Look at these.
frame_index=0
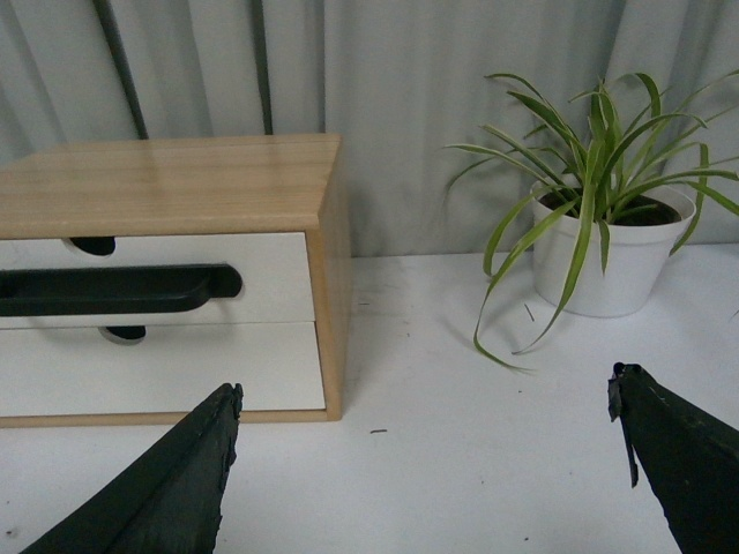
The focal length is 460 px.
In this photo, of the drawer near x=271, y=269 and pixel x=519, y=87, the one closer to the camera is the drawer near x=271, y=269.
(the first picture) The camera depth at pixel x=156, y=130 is 0.565 m.
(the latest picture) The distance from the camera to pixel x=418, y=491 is 0.362 m.
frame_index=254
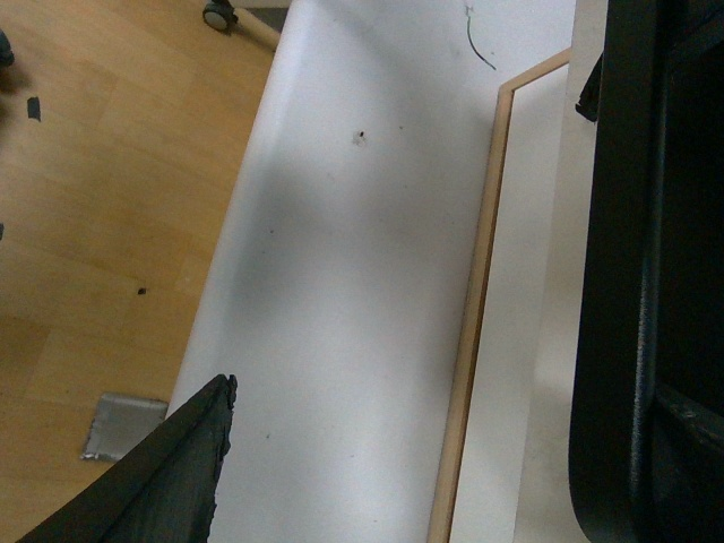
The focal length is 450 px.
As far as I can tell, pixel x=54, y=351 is 0.801 m from the camera.
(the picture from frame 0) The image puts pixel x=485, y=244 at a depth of 0.687 m.
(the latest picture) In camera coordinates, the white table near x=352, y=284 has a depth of 0.243 m.
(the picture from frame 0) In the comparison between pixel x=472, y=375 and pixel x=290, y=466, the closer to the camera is pixel x=290, y=466.
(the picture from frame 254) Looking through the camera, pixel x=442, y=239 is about 0.281 m away.
